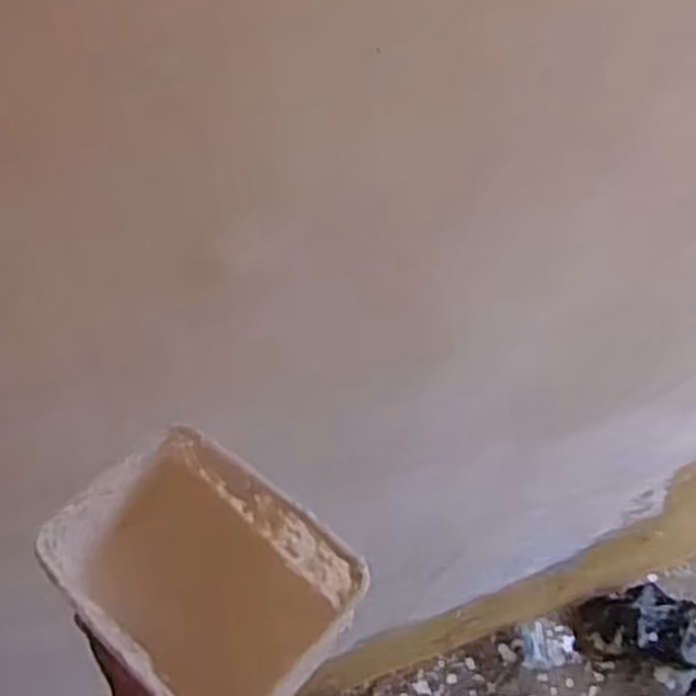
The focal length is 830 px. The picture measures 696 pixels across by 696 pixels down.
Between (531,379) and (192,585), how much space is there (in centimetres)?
44.4

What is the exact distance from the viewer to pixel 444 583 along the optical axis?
116.8 cm

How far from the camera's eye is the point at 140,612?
499 millimetres

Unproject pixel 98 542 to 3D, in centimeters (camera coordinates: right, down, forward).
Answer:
(-15.1, 11.4, 49.8)

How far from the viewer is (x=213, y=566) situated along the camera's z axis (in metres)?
0.52

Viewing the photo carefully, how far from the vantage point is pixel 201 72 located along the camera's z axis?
43.4 cm

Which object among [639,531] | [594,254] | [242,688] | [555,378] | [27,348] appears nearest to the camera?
[242,688]

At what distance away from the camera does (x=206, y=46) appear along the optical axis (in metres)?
0.42

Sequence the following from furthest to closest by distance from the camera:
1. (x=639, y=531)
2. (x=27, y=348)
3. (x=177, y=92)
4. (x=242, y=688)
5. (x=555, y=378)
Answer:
(x=639, y=531) > (x=555, y=378) > (x=27, y=348) > (x=242, y=688) > (x=177, y=92)

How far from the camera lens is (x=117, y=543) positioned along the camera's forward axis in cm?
50.5

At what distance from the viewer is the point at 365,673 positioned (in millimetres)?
1414

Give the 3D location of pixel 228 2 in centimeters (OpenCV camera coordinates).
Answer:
(-6.0, -17.3, 39.8)

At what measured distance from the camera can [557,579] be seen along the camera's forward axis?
137.4cm

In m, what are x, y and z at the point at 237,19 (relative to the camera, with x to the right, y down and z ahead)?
(-0.057, -0.169, 0.410)

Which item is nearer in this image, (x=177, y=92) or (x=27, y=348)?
(x=177, y=92)

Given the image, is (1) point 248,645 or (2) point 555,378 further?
(2) point 555,378

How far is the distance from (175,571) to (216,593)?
1.11 inches

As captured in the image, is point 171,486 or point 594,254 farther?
point 594,254

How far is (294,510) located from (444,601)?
785 mm

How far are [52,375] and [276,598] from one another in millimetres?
235

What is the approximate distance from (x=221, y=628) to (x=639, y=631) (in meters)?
1.12

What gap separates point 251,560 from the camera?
525mm

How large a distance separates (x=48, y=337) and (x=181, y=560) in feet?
0.61
